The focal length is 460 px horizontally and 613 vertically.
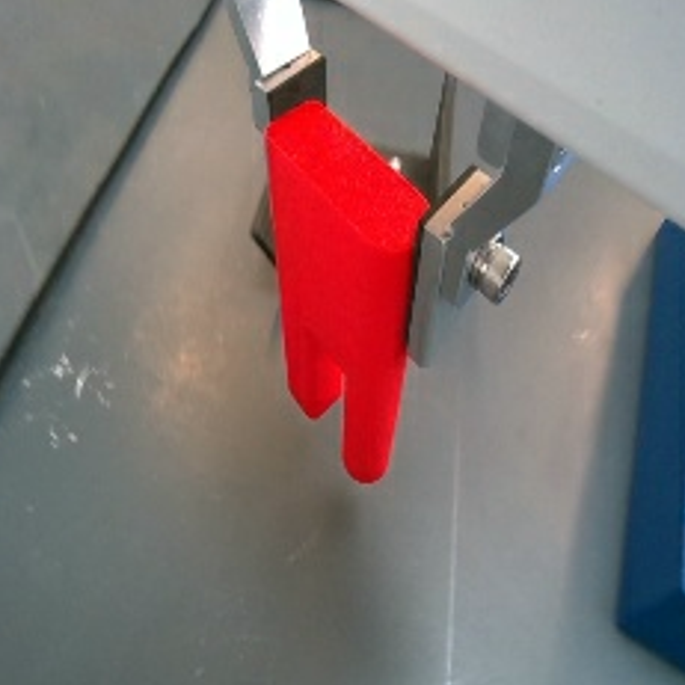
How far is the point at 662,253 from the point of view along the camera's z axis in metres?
0.312

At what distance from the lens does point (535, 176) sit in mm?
97

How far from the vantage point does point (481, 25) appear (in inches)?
2.87

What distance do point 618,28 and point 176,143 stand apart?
343 millimetres

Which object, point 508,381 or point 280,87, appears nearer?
point 280,87

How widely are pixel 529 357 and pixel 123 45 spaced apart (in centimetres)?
33.5

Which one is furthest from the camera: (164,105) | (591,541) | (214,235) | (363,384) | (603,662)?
(164,105)

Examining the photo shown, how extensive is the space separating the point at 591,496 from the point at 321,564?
14.4 cm

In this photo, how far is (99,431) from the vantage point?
24.1 cm

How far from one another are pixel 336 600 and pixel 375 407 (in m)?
0.086

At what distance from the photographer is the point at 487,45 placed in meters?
0.073

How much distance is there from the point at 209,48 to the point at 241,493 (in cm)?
31.7

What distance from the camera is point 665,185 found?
6.2 centimetres

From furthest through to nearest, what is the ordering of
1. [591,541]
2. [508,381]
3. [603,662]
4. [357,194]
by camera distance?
[508,381], [591,541], [603,662], [357,194]

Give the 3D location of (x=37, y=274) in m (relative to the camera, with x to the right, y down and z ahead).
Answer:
(-0.179, -0.030, 0.267)

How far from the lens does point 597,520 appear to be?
23.5cm

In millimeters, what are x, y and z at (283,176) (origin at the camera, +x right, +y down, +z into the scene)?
(-18, -38, 141)

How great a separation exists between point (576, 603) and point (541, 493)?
42mm

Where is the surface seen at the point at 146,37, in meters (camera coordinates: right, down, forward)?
(-0.156, -0.182, 0.366)

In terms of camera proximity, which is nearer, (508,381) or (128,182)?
(508,381)

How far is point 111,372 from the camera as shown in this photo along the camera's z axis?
0.843 feet

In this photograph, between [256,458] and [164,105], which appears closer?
[256,458]

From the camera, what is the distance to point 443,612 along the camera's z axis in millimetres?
211
